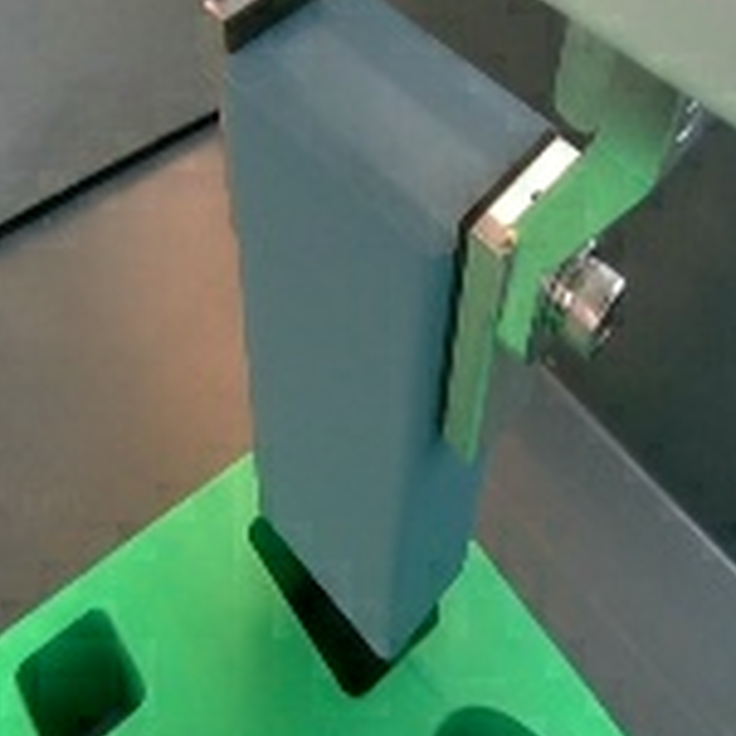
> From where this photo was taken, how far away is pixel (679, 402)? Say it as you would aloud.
Three hundred millimetres.
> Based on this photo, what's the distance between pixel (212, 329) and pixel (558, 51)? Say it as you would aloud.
One hundred sixty-five millimetres.
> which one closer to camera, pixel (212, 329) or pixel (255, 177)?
Pixel (255, 177).
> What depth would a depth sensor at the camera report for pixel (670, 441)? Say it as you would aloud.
Three hundred six millimetres.
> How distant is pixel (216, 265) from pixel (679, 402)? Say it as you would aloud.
Two hundred three millimetres.
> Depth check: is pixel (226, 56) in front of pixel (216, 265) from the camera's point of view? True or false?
True.
